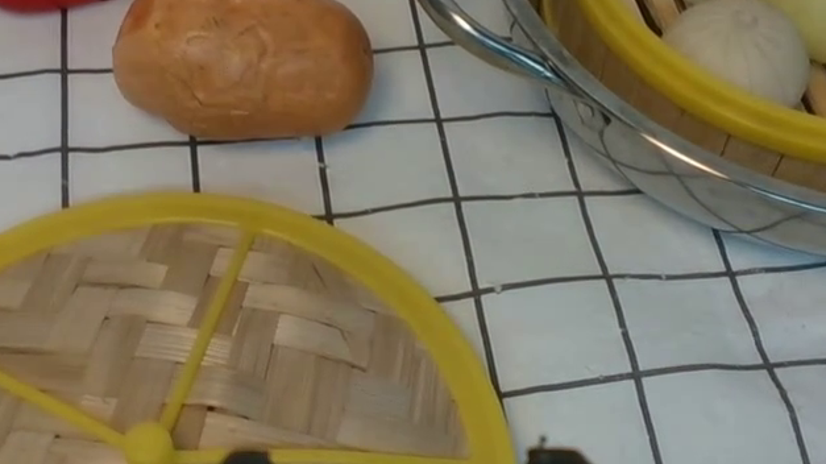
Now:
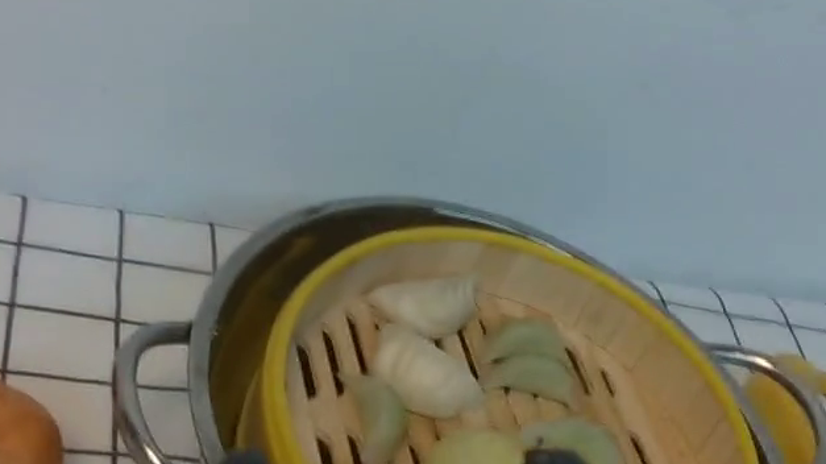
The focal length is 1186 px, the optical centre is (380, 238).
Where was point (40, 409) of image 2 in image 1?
[337, 5]
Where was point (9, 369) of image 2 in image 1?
out of view
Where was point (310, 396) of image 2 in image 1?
out of view
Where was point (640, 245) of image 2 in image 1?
out of view
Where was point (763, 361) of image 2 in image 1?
out of view
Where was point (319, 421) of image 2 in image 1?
out of view
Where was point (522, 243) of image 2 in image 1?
out of view
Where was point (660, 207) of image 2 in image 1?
out of view
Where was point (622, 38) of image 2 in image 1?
out of view
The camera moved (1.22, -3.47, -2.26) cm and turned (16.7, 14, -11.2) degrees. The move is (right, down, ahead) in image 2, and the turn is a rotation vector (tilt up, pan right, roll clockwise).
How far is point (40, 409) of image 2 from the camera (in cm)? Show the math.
Match in image 1: (337, 5)
Lens distortion: small
Without the rotation = (337, 5) rotated by (-16.7, -14, 11.2) degrees = (55, 318)
Shift in y = 318 - 409 = -91 px
Pixels from centre = 318 - 238 = 80 px
Depth = (focal length * move down - pixels from centre * move ahead) / shift = (1186 * (-3.47) - 80 * (-2.26)) / (-91) = (-4115.42 - (-180.8)) / (-91) = -3934.62 / (-91) = 43.2 cm
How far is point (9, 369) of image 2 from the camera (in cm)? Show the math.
Match in image 1: out of view, so can't triangulate
Estimated depth: about 50.2 cm
